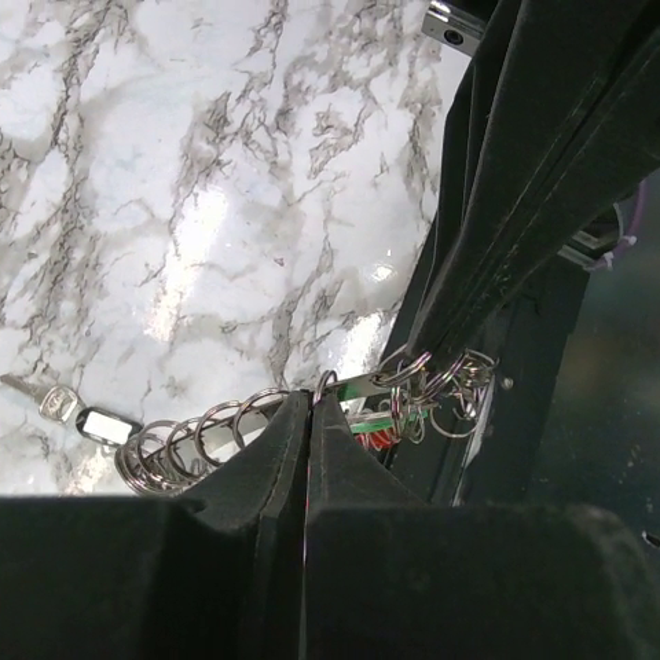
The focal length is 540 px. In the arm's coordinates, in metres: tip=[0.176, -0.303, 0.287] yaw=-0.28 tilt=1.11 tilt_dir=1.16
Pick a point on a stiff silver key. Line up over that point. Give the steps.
Stiff silver key: pixel (58, 402)
Where the gripper would land: (240, 438)
Offset right in the picture ≈ -0.129 m
Offset up in the picture ≈ 0.024 m
Picture right, in the arm's axes = (cos(yaw), sin(yaw)) = (cos(-0.28), sin(-0.28)) = (0.961, -0.276)
Picture up, in the arm's axes = (-sin(yaw), cos(yaw)) = (0.276, 0.961)
Move = offset right × picture right + offset up × picture up = -0.129 × (0.961, -0.276) + 0.024 × (0.276, 0.961) = (-0.117, 0.059) m
Goal = tip + move = (0.176, -0.303) + (-0.117, 0.059) = (0.059, -0.244) m
Length of the move = √((-0.117)² + 0.059²) = 0.131 m
Lined up to begin with (within 0.02 m)? 0.131 ≥ 0.02, so no
